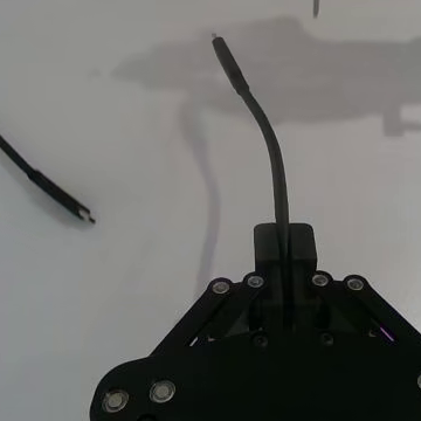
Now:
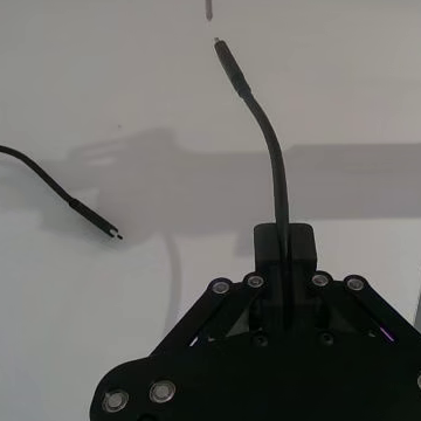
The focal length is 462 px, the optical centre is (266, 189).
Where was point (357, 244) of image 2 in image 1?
[394, 199]
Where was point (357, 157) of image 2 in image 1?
[384, 98]
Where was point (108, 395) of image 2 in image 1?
on the gripper
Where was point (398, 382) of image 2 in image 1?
on the gripper
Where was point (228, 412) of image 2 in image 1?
on the gripper
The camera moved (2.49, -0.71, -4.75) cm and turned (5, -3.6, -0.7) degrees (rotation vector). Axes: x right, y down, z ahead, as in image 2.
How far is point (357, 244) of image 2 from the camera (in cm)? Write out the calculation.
Match in image 1: (394, 199)
Lens distortion: small
Corrected for the turn = (394, 199) rotated by (-5, 3.6, 0.7) degrees = (426, 242)
Disparity in x = 426 − 357 = 69 px
Pixels from centre = 426 − 266 = 160 px
Depth = (focal length × move right − pixels from centre × move ahead) ÷ disparity = (462 × 2.49 − 160 × (-4.75)) ÷ 69 = (1150.38 − (-760)) ÷ 69 = 1910.38 ÷ 69 = 27.7 cm
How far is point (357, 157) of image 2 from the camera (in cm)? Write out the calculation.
Match in image 1: (384, 98)
Lens distortion: small
Corrected for the turn = (384, 98) rotated by (-5, 3.6, 0.7) degrees = (415, 140)
Disparity in x = 415 − 357 = 58 px
Pixels from centre = 415 − 266 = 149 px
Depth = (focal length × move right − pixels from centre × move ahead) ÷ disparity = (462 × 2.49 − 149 × (-4.75)) ÷ 58 = (1150.38 − (-707.75)) ÷ 58 = 1858.13 ÷ 58 = 32.0 cm
